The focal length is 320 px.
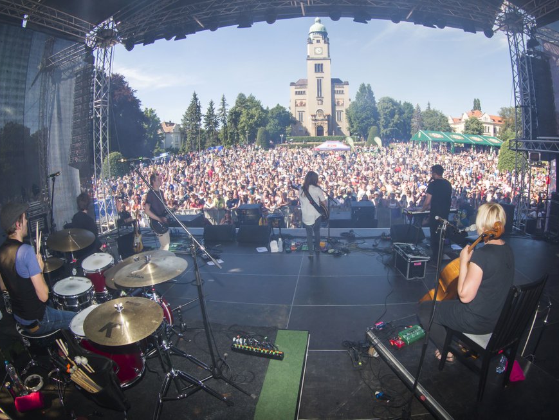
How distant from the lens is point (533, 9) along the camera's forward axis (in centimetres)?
658

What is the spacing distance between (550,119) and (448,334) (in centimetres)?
680

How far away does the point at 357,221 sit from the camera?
7839 mm

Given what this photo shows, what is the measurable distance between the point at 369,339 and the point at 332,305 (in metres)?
0.91

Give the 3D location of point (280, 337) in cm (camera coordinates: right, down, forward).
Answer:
(1, 137, 346)

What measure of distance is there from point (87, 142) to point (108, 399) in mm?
6395

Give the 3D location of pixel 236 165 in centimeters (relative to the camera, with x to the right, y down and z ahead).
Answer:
(-246, -252, 1827)

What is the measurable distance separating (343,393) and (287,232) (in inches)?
186

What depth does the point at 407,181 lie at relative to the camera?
1347 cm

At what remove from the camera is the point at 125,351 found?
262 cm

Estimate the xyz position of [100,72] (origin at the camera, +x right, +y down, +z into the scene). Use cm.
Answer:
(-395, -304, 703)

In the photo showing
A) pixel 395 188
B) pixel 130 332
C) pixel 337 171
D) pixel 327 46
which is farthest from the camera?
pixel 327 46

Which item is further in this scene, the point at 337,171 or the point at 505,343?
the point at 337,171

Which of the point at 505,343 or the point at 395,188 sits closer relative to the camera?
the point at 505,343

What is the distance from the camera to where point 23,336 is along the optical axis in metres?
2.83

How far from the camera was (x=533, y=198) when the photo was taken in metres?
8.93

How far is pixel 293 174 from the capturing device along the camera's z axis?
652 inches

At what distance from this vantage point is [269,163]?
19.4 meters

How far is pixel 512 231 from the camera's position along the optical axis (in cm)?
715

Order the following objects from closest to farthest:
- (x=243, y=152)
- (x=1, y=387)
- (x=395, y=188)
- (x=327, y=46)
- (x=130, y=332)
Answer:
(x=130, y=332), (x=1, y=387), (x=395, y=188), (x=243, y=152), (x=327, y=46)

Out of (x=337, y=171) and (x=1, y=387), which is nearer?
(x=1, y=387)

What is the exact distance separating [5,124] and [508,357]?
696cm

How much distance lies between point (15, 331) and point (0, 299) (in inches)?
77.3
